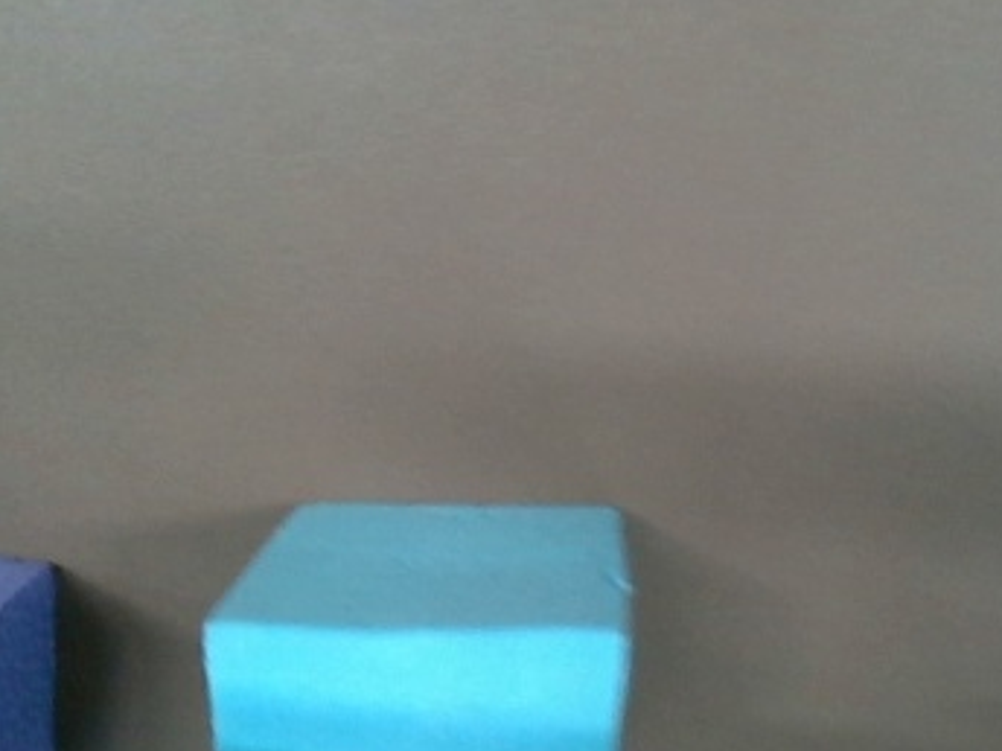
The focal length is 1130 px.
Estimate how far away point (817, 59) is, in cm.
20.0
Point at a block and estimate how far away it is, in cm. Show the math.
Position in the image: (420, 732)
Edges: (215, 738), (620, 744)
Apparent size = √((620 - 215)² + (744 - 738)²) = 405 px
Physical size ≈ 6.0 cm
Distance from the camera = focal length × physical size / apparent size = 1130 × 6.0 / 405 = 16.7 cm
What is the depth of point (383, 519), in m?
0.210
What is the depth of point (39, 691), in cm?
22.3
